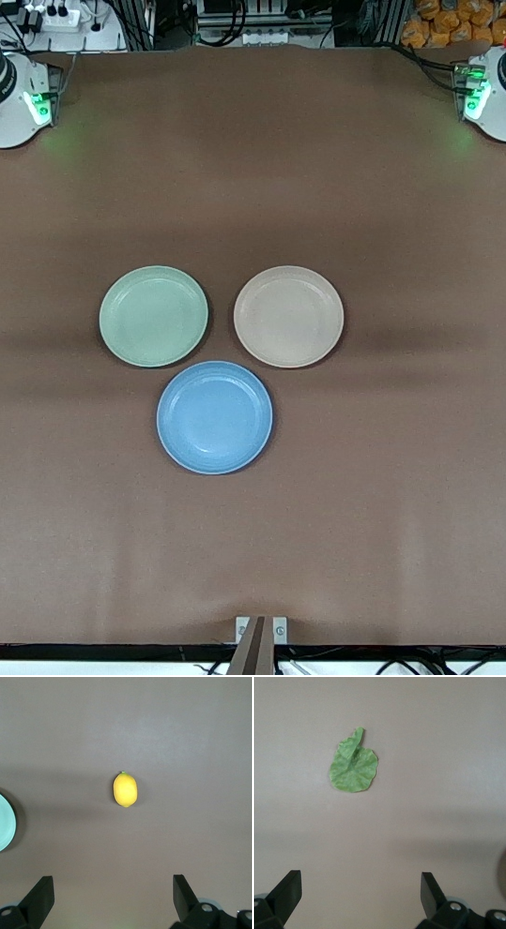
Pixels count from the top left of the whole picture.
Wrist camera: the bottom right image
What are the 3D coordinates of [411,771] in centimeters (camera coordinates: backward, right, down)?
(-46.2, 7.1, -7.0)

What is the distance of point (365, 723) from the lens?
0.46 meters

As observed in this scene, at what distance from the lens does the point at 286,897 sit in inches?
4.88

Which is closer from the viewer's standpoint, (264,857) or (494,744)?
(494,744)

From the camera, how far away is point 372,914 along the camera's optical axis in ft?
1.60

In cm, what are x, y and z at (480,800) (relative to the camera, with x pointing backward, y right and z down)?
(-46.0, 22.5, -0.6)

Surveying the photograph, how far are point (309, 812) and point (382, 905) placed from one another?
11.24 inches

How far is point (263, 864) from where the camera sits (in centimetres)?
49.1

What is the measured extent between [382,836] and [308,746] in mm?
272

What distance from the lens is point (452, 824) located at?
466mm

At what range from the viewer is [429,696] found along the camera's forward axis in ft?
1.47

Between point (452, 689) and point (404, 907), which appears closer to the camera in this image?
point (452, 689)

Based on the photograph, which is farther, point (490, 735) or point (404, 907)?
point (404, 907)

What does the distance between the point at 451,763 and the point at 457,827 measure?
145 mm

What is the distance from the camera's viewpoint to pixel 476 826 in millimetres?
465

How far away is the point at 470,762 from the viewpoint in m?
0.46

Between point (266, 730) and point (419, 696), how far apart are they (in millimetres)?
357
